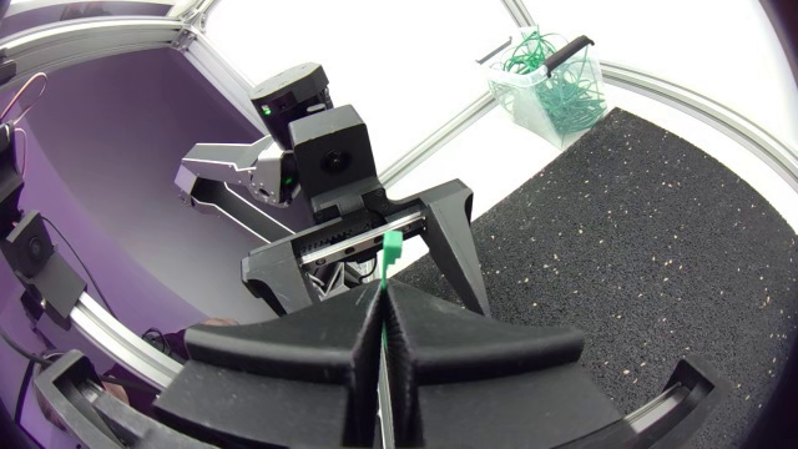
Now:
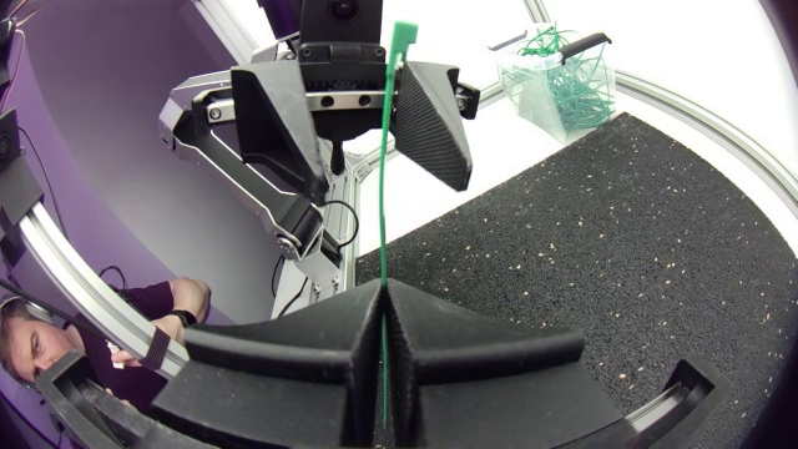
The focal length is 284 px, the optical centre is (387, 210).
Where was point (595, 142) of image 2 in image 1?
[589, 145]
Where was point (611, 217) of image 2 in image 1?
[609, 221]
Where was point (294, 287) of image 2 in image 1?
hidden
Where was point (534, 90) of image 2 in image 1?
[525, 101]
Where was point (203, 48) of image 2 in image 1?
[198, 85]
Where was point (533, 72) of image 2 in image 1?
[521, 88]
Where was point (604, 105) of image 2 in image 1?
[595, 103]
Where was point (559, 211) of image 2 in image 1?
[560, 221]
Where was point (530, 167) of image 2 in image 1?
[530, 179]
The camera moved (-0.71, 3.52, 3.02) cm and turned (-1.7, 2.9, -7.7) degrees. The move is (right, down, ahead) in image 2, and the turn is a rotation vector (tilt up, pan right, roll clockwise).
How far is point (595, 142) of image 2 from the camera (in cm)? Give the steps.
In image 1: (589, 145)
Lens distortion: too large to triangulate
Depth ~ 37.1 cm
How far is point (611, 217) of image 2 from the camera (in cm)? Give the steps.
In image 1: (609, 221)
Lens distortion: too large to triangulate
Depth ~ 27.4 cm
